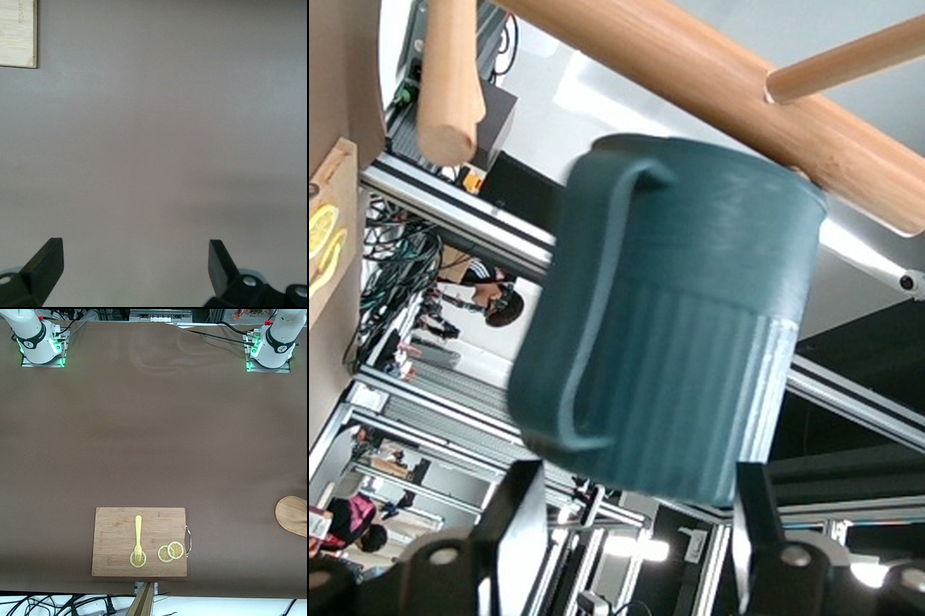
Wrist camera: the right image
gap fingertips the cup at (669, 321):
4 centimeters
